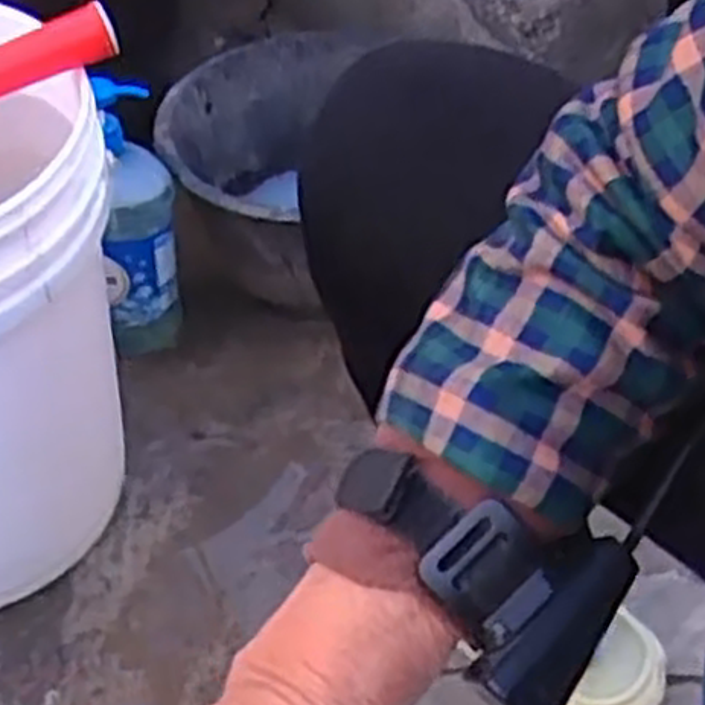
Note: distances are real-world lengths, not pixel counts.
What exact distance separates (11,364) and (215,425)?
12.12 inches

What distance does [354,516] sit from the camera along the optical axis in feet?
1.253

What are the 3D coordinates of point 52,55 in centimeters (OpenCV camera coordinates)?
(-19.0, -18.8, 69.0)

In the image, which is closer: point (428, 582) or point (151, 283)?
point (428, 582)

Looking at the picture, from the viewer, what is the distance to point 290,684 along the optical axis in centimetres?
36.1

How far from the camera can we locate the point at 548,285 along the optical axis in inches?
14.63

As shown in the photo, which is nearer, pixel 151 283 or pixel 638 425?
pixel 638 425

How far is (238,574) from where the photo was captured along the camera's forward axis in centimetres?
86.4

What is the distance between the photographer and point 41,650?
0.838 m

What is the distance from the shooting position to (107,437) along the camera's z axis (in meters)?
0.837

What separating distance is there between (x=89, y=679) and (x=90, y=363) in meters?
0.235

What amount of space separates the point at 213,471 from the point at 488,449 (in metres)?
0.616

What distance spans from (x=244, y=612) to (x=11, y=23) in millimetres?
461

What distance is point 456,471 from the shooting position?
0.367m

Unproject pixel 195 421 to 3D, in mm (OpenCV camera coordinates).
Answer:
(-138, 59, 988)

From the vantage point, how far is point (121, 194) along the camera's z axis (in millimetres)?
918

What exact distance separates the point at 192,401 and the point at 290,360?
0.097 meters

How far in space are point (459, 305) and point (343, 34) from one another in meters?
0.800

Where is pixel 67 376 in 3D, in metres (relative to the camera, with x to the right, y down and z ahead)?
(-0.193, 0.016, 0.754)

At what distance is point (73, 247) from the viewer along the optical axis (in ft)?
2.230
